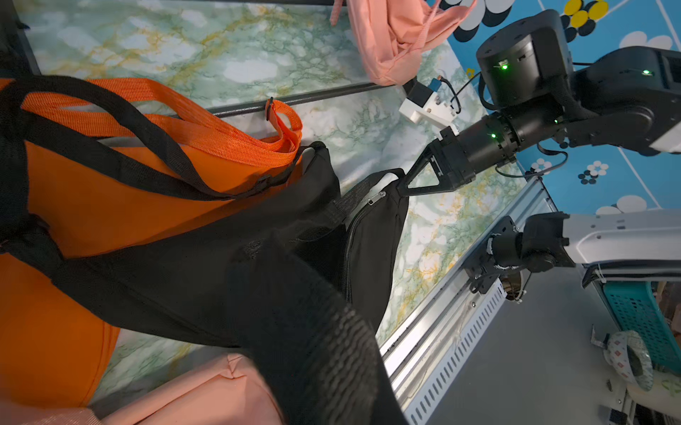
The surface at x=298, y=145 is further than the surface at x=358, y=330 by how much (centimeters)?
Approx. 27.9cm
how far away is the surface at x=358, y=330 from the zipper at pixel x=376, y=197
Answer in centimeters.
Approx. 32.5cm
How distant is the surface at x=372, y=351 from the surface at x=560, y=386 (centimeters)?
Approx. 71.7cm
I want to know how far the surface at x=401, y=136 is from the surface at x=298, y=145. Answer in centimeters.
Approx. 24.5cm
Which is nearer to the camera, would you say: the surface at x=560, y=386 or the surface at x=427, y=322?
The surface at x=427, y=322
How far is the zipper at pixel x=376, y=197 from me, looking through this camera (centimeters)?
Approx. 38.2cm
